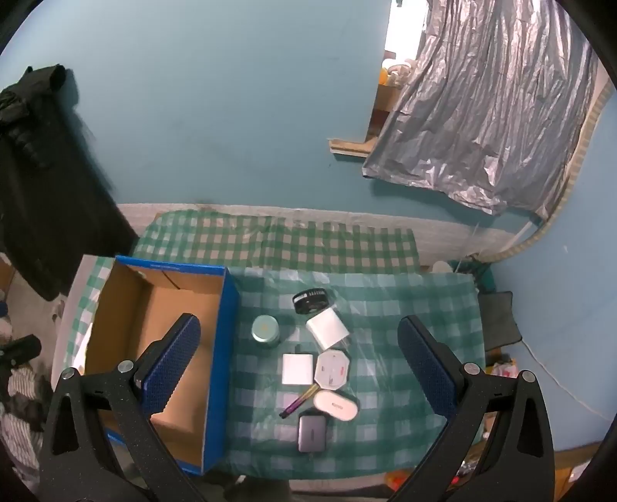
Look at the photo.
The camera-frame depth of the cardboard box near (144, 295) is 42cm.
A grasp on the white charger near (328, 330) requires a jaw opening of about 5cm.
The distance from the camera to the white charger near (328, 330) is 38cm.
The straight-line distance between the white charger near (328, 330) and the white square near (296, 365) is 8cm.
